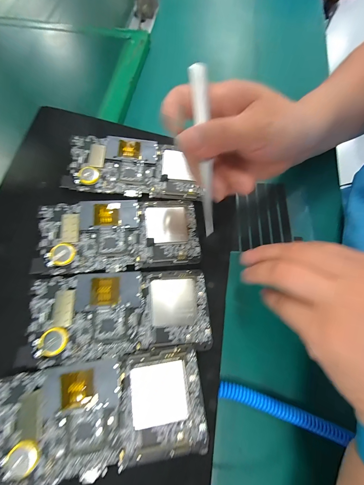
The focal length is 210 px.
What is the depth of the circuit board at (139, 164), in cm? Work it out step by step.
Opposite edges: (61, 178), (201, 195)
Actual span: about 15.8 cm
Span in pixels = sqrt((201 - 61)^2 + (195 - 178)^2) = 141 px
Distance from the camera = focal length * actual span / span in pixels = 210 * 15.8 / 141 = 23.5 cm
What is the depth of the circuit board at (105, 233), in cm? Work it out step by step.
Opposite edges: (39, 240), (196, 231)
Actual span: about 15.9 cm
Span in pixels = sqrt((196 - 39)^2 + (240 - 231)^2) = 157 px
Distance from the camera = focal length * actual span / span in pixels = 210 * 15.9 / 157 = 21.3 cm
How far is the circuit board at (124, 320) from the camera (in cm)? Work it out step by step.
Opposite edges: (18, 349), (211, 327)
Actual span: about 17.2 cm
Span in pixels = sqrt((211 - 18)^2 + (349 - 327)^2) = 194 px
Distance from the camera = focal length * actual span / span in pixels = 210 * 17.2 / 194 = 18.6 cm
